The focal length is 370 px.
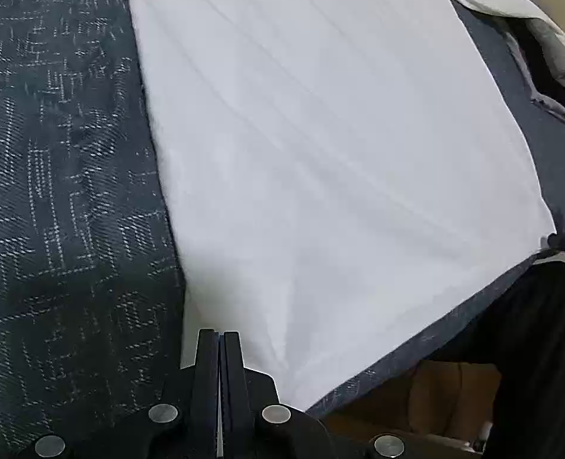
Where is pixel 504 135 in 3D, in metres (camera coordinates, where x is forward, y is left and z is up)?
(0.409, -0.298, 0.121)

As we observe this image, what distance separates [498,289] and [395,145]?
0.182m

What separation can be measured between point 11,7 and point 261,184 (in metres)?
0.178

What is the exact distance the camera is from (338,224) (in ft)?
0.717

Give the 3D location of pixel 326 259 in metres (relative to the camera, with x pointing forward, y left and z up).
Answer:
(0.208, -0.025, -0.017)

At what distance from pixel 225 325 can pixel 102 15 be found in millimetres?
184

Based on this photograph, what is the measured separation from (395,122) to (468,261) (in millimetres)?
130

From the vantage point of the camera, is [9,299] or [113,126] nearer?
[9,299]

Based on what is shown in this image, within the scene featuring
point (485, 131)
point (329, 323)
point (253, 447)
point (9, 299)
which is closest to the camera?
point (253, 447)

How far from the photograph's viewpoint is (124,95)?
16.4 cm

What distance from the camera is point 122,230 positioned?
0.149 meters

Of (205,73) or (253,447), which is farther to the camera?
(205,73)

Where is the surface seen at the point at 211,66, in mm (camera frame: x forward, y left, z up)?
(196, 38, 96)

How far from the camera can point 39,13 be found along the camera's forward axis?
0.468 feet

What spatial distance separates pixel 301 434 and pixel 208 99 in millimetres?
172

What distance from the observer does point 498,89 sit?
1.434 feet

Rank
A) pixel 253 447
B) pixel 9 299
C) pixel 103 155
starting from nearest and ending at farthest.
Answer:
pixel 253 447 < pixel 9 299 < pixel 103 155

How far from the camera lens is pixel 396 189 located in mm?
253

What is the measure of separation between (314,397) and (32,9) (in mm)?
265

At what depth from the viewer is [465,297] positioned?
0.900 ft

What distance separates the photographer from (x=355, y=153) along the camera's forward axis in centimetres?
23.9

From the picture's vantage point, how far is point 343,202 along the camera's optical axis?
224 mm

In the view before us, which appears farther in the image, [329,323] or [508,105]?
[508,105]
